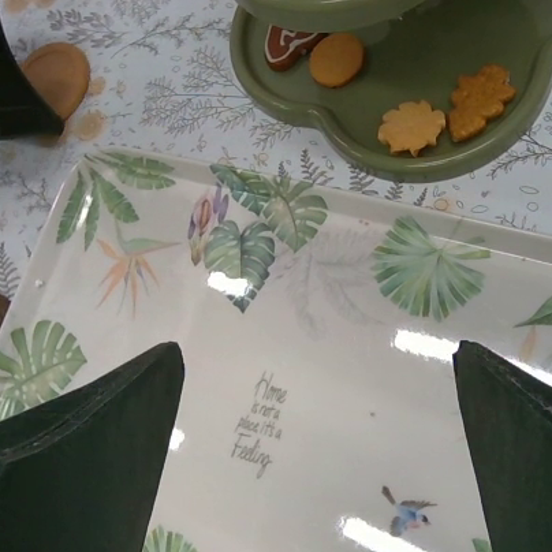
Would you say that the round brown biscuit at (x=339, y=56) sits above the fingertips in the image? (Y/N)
Y.
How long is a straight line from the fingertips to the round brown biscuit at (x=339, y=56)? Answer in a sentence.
The gap from the gripper tips to the round brown biscuit at (x=339, y=56) is around 30.3 cm.
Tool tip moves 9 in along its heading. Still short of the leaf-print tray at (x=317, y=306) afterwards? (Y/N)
N
